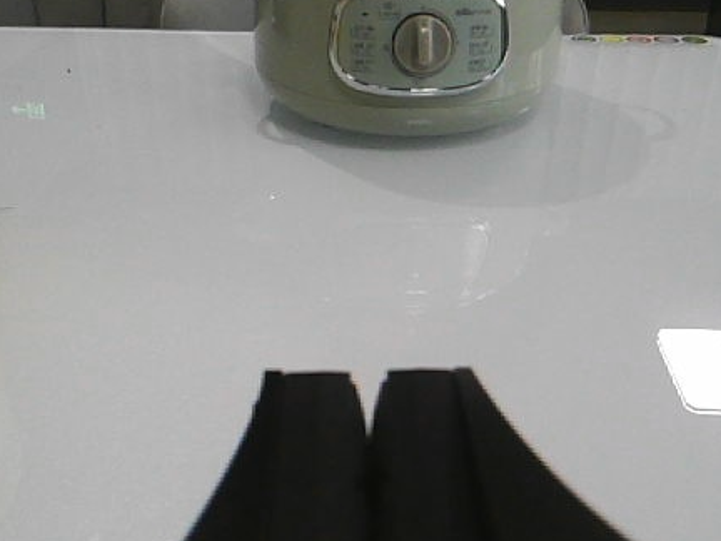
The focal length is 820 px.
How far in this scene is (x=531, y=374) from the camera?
1.287 feet

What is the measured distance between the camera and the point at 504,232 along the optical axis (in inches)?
19.83

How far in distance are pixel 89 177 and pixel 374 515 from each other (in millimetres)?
515

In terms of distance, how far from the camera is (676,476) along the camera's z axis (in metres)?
0.340

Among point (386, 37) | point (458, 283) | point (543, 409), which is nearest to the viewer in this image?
point (543, 409)

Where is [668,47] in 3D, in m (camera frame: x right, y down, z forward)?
(0.312, -0.226, 0.824)

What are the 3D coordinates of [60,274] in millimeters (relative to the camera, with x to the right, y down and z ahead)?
(-167, 2, 460)

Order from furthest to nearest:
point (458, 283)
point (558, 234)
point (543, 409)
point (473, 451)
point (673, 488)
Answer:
point (558, 234) > point (458, 283) > point (543, 409) > point (673, 488) > point (473, 451)

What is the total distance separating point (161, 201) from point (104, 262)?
0.258 ft

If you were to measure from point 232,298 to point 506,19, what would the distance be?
0.900 ft

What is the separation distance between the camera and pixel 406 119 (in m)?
0.577

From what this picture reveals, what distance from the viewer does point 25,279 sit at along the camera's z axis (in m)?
0.457

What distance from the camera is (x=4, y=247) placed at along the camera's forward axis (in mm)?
484

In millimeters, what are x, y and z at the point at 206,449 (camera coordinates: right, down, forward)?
(-64, 74, 350)

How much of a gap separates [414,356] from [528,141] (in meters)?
0.279

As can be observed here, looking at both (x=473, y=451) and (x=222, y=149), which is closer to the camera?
(x=473, y=451)

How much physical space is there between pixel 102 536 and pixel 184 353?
0.107m

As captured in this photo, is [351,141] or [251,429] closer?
[251,429]

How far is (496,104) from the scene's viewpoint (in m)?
0.585

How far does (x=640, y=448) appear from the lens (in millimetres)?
354

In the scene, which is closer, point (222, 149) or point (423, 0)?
point (423, 0)

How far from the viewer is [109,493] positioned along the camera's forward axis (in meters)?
0.331

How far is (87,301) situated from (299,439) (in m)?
0.365
